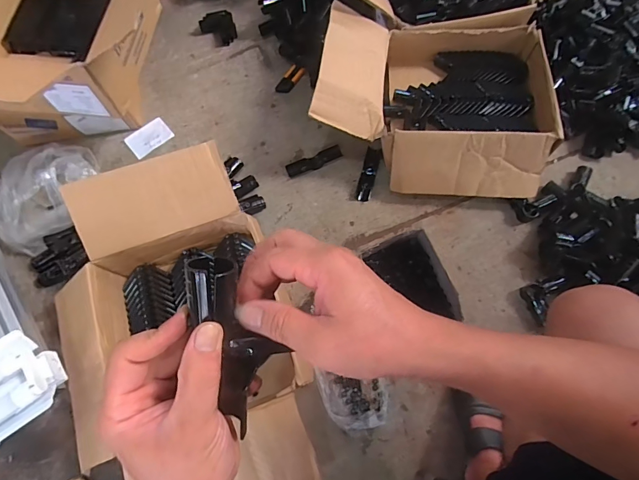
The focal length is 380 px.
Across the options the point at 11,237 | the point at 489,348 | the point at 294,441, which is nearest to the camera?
the point at 489,348

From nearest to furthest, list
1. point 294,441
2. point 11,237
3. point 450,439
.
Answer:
point 294,441 → point 450,439 → point 11,237

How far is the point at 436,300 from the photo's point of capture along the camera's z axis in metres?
0.72

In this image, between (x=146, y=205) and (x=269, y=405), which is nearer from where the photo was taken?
(x=269, y=405)

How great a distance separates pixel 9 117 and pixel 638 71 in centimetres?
142.5

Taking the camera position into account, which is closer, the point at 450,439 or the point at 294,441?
the point at 294,441

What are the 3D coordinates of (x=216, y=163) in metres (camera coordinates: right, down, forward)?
(-0.180, -0.135, 0.680)

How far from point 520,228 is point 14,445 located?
1035mm

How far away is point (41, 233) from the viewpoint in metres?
0.78

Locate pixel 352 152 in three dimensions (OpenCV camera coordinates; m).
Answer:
(0.075, -0.198, 0.862)

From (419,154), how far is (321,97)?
220 millimetres

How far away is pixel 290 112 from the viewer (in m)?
0.91

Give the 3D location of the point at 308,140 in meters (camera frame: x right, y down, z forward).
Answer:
(-0.024, -0.230, 0.876)

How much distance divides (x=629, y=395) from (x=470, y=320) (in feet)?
1.67

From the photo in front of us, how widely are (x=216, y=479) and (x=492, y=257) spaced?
0.67m

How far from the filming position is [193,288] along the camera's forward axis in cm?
26.1

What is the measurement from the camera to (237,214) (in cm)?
69.2

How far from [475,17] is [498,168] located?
14.86 inches

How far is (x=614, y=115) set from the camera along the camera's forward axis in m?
0.83

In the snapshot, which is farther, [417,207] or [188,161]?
[417,207]

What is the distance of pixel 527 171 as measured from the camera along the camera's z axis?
0.75m

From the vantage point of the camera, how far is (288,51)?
95.2 centimetres

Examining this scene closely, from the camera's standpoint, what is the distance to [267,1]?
90.7 cm
